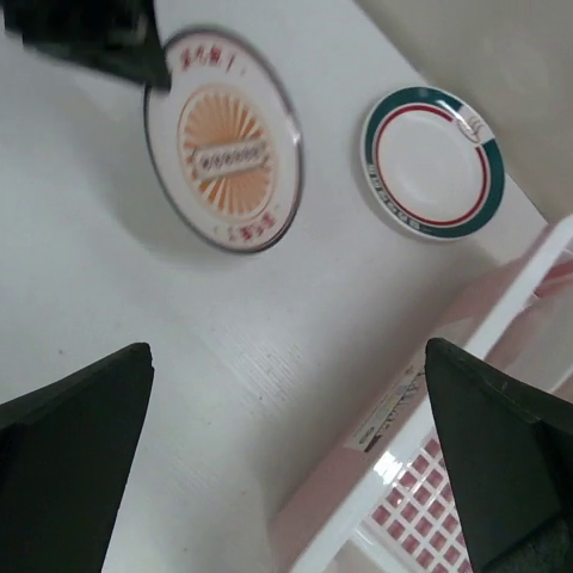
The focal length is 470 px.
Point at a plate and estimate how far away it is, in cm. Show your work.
Position in the image: (430, 154)
Opposite edges: (396, 90), (468, 234)
Apparent size = √((468 - 396)² + (234 - 90)²) = 161 px
Physical size ≈ 17.7 cm
Distance from the camera = focal length × physical size / apparent size = 470 × 17.7 / 161 = 51.7 cm
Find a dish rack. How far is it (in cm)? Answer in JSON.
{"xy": [404, 507], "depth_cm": 43.3}
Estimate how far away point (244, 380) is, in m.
0.426
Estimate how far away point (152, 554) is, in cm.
38.0
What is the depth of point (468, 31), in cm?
48.4
